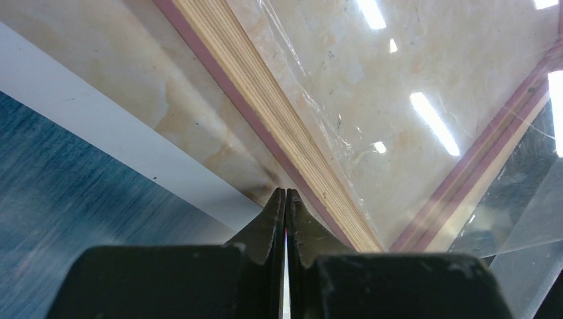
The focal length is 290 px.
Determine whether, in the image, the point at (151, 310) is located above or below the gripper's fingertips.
below

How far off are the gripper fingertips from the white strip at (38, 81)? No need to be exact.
11 centimetres

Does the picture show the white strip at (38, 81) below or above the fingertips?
above

